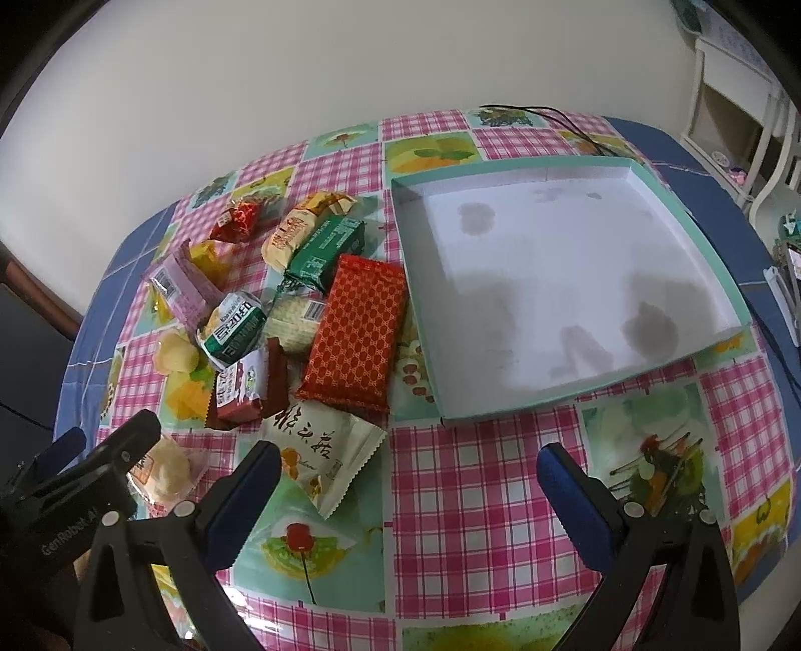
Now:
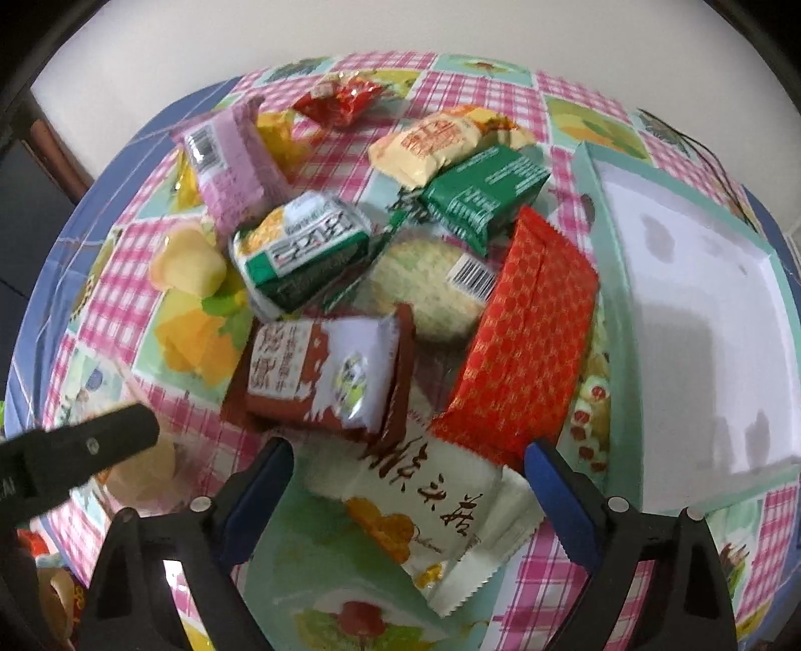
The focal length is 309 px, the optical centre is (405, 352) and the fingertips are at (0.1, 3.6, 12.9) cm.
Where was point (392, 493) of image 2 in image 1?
[284, 436]
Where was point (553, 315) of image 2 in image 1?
[364, 313]
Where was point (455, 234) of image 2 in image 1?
[312, 289]
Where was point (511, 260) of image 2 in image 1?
[331, 292]
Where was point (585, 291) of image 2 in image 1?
[393, 289]
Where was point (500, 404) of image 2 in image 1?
[331, 372]
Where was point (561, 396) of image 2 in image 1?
[379, 359]
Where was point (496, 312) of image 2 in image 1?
[322, 325]
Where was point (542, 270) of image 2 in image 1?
[353, 290]
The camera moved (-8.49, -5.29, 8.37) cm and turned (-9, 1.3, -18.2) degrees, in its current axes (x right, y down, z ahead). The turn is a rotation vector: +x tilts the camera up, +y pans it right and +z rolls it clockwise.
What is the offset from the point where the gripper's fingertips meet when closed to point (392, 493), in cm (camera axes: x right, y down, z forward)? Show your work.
Same point in image 1: (284, 436)
Lens distortion: small
Without the rotation = (284, 436) rotated by (9, -1.3, 18.2) degrees = (266, 345)
Shift in y = 345 - 493 = -148 px
Pixels from centre = 345 - 352 = -7 px
Depth = (focal length * move down - pixels from centre * move ahead) / shift = (309 * (-5.29) - (-7) * 8.37) / (-148) = (-1634.61 - (-58.59)) / (-148) = -1576.02 / (-148) = 10.6 cm
Right of the camera: about -0.5 cm
Down from the camera: about 5.2 cm
From the fingertips = (right, down, depth) - fingertips = (-0.5, 5.2, 10.6) - (0.1, 3.6, 12.9) = (-0.6, 1.6, -2.3) cm
Would the fingertips close on that exact spot? maybe
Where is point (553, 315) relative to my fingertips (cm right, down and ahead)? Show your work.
Same point in image 1: (364, 313)
Lens distortion: too large to triangulate
Estimated depth: about 12.6 cm
Right of the camera: about 6.6 cm
Down from the camera: about -1.7 cm
From the fingertips = (right, down, depth) - fingertips = (6.6, -1.7, 12.6) - (0.1, 3.6, 12.9) = (6.5, -5.3, -0.3) cm
Would the fingertips close on that exact spot? no
